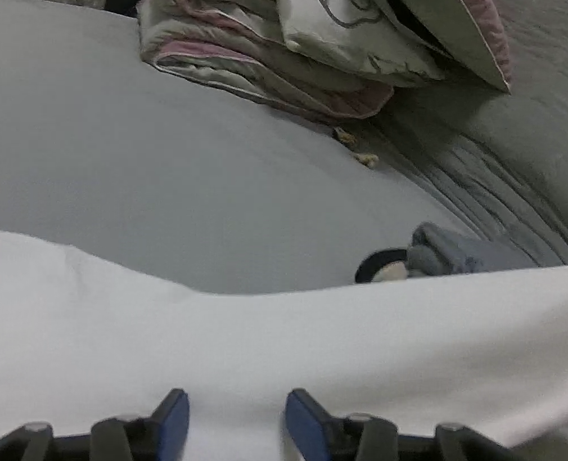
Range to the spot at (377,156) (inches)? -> The camera sees the spot at (377,156) at a depth of 27.9 in.
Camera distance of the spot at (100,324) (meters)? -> The spot at (100,324) appears at a camera distance of 0.168 m.
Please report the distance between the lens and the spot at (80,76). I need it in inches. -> From the lens, the spot at (80,76) is about 18.3 in away.
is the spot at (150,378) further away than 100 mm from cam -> yes
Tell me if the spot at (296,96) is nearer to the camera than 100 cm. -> yes
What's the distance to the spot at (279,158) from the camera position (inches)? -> The spot at (279,158) sits 20.4 in from the camera.
